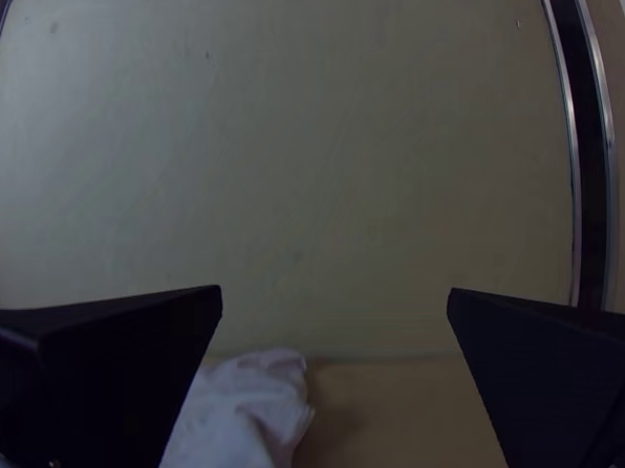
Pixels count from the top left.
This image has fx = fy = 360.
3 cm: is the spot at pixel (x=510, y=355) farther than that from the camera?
Yep
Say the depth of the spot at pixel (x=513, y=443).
It's 6.6 cm away.
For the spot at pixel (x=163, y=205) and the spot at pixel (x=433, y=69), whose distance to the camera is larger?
The spot at pixel (x=163, y=205) lies farther out.
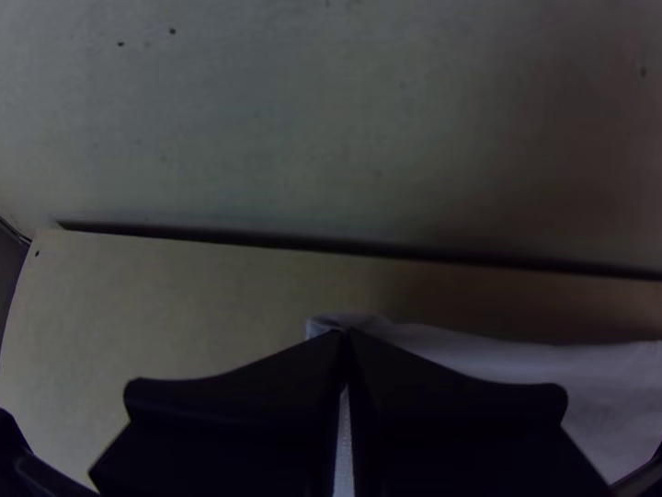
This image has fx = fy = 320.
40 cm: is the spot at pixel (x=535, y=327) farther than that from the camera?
Nope
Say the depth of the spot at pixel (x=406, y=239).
It's 20.6 cm away.
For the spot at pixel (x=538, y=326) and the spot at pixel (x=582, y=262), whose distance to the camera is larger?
The spot at pixel (x=582, y=262) lies farther out.
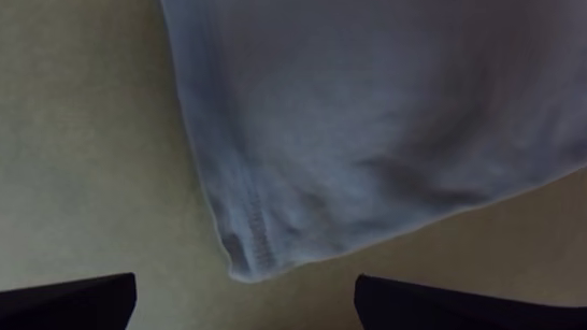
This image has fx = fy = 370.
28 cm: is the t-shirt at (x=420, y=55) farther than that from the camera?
Nope
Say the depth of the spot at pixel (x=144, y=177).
It's 13.7 cm away.
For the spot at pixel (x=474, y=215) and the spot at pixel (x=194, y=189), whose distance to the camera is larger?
The spot at pixel (x=474, y=215) lies farther out.
